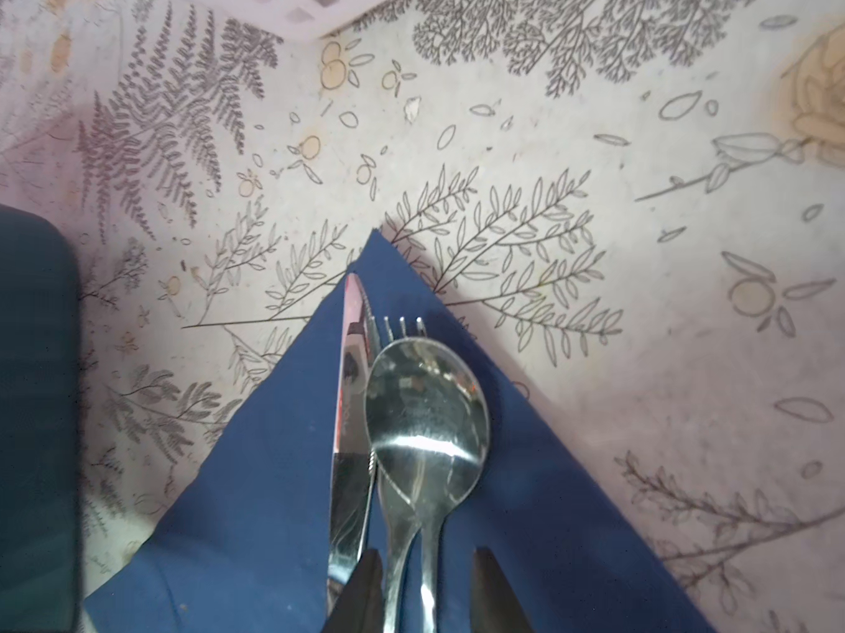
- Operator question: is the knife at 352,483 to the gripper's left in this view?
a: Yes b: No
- a
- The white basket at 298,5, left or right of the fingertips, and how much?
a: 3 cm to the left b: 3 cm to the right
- a
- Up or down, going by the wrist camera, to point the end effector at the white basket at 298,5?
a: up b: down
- a
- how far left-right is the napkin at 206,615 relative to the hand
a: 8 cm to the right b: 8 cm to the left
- b
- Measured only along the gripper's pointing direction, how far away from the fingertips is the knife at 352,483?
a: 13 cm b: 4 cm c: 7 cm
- b
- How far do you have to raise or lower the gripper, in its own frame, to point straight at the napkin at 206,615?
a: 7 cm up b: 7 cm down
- b
